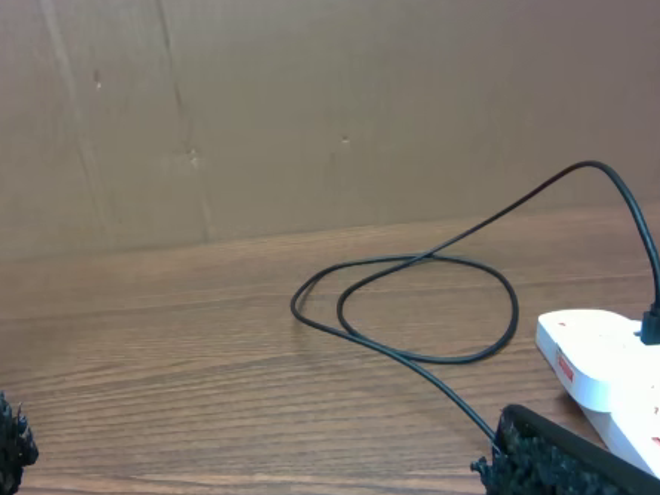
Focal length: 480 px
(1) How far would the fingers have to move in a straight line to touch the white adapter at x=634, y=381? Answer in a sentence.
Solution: The Euclidean distance from the gripper fingertips to the white adapter at x=634, y=381 is 27.3 centimeters.
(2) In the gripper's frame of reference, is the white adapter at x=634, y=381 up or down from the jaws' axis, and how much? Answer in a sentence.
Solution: In the end effector's frame, the vertical correction needed to align with the white adapter at x=634, y=381 is 10.6 centimeters down.
